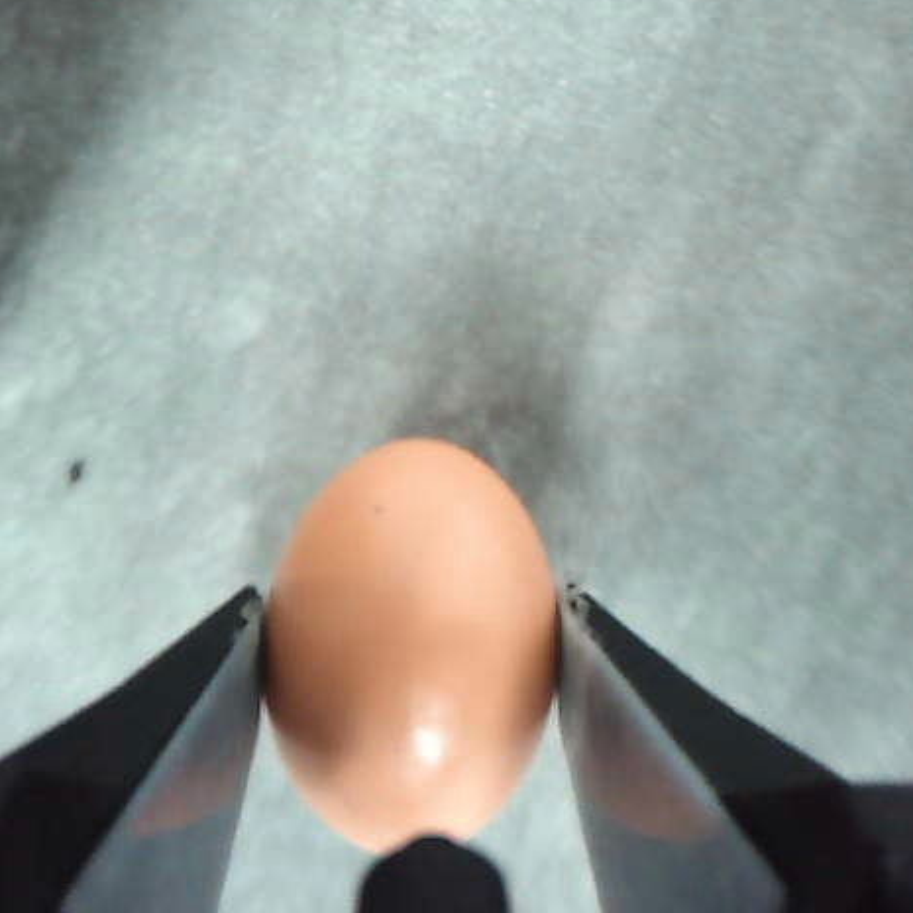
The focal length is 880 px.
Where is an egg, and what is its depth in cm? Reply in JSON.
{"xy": [413, 609], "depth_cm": 11.1}
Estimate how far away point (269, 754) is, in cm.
15.9
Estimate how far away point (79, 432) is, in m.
0.161
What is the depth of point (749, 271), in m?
0.151
